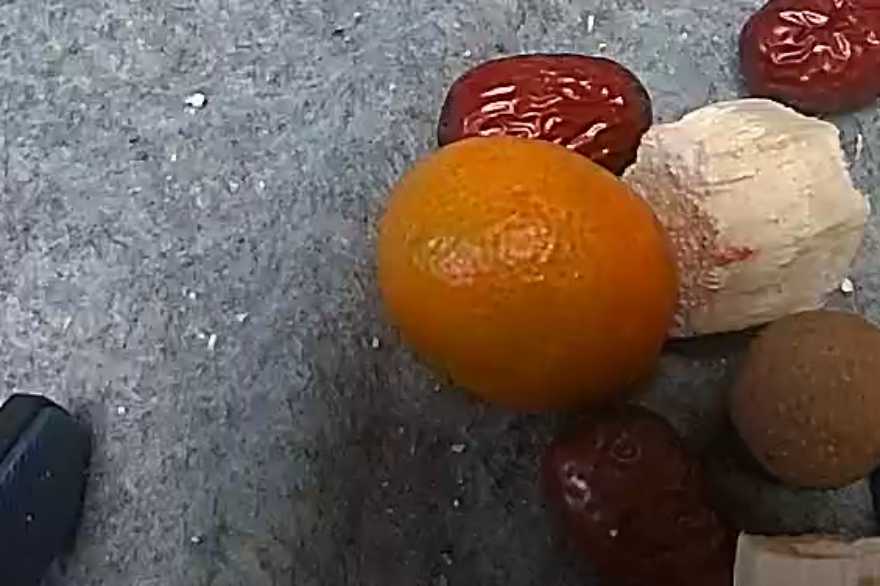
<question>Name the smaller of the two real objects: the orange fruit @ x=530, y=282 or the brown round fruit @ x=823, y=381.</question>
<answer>the brown round fruit</answer>
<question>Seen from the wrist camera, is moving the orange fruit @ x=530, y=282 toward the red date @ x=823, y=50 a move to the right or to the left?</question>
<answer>right</answer>
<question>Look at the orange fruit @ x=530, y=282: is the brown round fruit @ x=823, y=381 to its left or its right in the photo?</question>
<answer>right</answer>
